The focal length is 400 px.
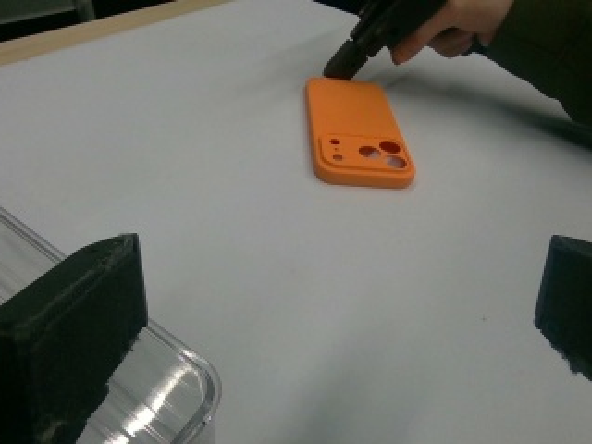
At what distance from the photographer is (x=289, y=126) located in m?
0.339

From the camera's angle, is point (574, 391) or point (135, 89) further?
point (135, 89)

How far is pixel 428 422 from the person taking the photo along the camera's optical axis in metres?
0.178

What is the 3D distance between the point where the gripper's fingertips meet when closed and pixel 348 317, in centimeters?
10.9

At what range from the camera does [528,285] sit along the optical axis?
0.243 metres

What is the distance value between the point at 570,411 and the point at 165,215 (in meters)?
0.241

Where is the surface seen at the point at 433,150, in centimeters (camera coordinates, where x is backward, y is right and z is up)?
(-34.0, 11.8, 6.1)

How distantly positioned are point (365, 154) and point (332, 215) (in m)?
0.072

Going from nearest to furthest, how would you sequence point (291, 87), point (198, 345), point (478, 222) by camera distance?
1. point (198, 345)
2. point (478, 222)
3. point (291, 87)

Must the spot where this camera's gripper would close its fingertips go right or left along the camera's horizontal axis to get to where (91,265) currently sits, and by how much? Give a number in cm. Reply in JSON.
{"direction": "left", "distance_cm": 4.8}

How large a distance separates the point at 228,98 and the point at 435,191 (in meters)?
0.196

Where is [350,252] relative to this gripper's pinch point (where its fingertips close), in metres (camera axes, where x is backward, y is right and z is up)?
(-0.132, 0.021, -0.011)

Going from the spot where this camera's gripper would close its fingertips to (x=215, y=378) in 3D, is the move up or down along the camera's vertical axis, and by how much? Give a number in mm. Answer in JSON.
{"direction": "down", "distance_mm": 61}

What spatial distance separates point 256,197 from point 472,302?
5.90 inches

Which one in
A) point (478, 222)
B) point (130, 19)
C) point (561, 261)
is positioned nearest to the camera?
point (561, 261)

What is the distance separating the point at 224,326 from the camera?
0.658 ft

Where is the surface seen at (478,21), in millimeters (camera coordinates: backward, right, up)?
(-341, 157, 173)

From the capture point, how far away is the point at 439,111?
392 mm

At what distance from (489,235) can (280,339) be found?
0.166 metres

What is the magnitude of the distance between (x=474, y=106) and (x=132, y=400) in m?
0.399

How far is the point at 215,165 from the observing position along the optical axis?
11.44 inches

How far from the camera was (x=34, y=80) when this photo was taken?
13.51 inches

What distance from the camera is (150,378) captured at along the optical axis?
17.8cm

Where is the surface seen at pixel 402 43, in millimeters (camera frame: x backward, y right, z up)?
(-356, 95, 160)

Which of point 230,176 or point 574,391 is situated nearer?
point 574,391

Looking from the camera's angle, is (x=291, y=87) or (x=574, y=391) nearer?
(x=574, y=391)

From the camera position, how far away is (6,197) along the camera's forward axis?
0.245 metres
